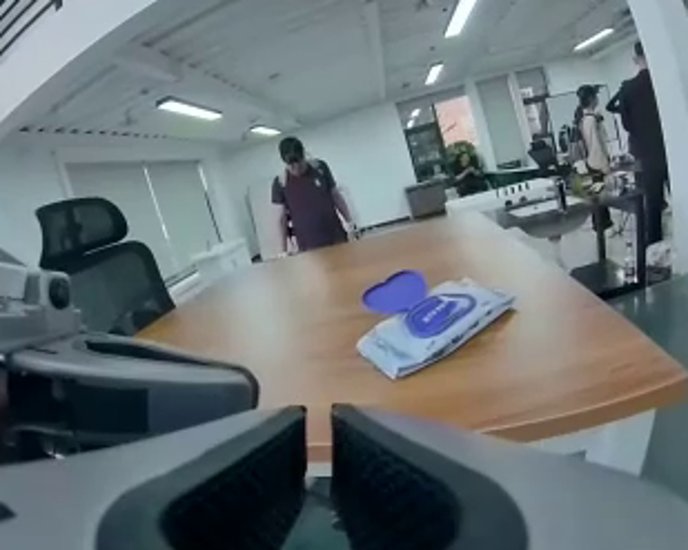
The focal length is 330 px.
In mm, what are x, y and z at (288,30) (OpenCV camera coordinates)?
(-540, -2521, 2897)

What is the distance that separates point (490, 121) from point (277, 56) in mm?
3557

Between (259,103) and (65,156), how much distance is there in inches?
111.34

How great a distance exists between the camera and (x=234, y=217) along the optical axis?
5520 mm

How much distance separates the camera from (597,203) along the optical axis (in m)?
1.650

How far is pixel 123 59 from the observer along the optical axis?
2038 mm

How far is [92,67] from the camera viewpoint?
7.142 feet

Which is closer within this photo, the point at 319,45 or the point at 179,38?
the point at 179,38

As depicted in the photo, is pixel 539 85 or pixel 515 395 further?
pixel 539 85

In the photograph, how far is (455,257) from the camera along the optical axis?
0.762 m

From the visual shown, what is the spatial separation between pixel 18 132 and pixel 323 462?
15.311 feet

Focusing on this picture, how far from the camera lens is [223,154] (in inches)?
209.00

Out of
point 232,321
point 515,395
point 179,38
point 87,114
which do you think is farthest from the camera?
point 87,114

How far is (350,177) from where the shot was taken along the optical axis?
17.263ft

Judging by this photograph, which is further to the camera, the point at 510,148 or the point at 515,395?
the point at 510,148

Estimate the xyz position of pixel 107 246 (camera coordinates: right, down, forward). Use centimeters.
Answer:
(-81.2, -8.7, 99.2)

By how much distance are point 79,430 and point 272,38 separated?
3.906 meters

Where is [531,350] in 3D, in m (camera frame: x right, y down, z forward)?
(0.223, 0.092, 0.375)

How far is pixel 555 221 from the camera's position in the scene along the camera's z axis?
1.634m

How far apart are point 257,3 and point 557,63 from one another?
16.975 feet

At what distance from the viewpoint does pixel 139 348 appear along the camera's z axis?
0.172 m

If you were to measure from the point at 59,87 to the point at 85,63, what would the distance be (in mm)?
404

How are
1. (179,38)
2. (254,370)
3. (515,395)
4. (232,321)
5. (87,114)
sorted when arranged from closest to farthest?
(515,395) → (254,370) → (232,321) → (179,38) → (87,114)
